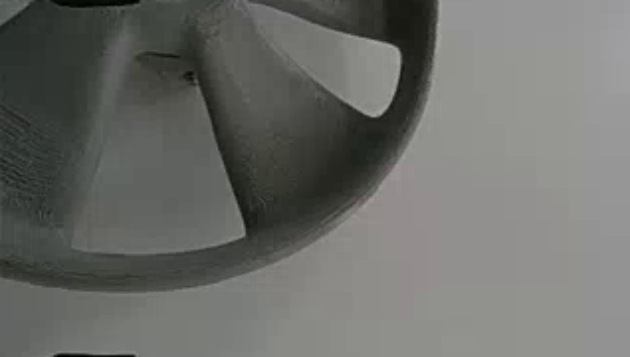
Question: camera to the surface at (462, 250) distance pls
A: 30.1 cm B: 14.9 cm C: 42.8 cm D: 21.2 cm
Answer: A

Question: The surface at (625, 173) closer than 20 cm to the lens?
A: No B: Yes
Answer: A

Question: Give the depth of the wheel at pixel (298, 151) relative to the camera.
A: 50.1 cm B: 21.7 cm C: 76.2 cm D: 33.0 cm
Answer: B

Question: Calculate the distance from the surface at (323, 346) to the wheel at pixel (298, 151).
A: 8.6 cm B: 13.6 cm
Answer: B

